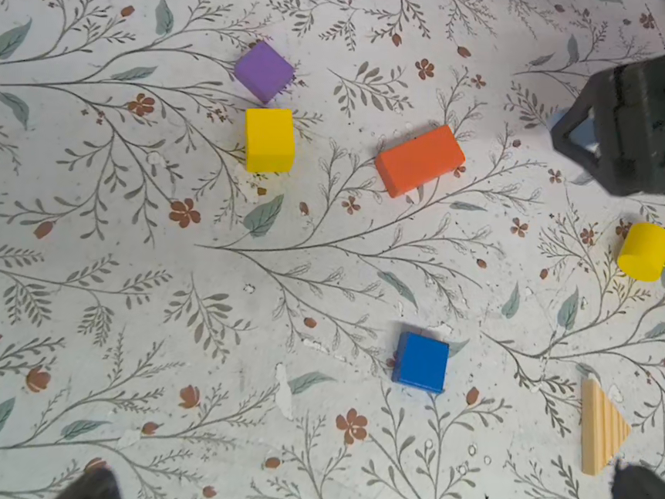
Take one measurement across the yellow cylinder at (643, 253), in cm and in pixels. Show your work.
Real span ≈ 4.0 cm
Endpoints: (633, 278), (656, 225)
Apparent span = √((656 − 633)² + (278 − 225)²) = 58 px
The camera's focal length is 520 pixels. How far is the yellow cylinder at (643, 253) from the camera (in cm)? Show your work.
Depth = focal length × real span / apparent span = 520 × 4.0 / 58 = 35.9 cm
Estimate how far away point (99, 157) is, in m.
0.331
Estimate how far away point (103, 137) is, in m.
0.335
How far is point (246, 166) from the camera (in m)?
0.349
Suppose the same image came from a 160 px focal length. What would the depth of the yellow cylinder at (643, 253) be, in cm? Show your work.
Depth = focal length × real span / apparent span = 160 × 4.0 / 58 = 11.0 cm
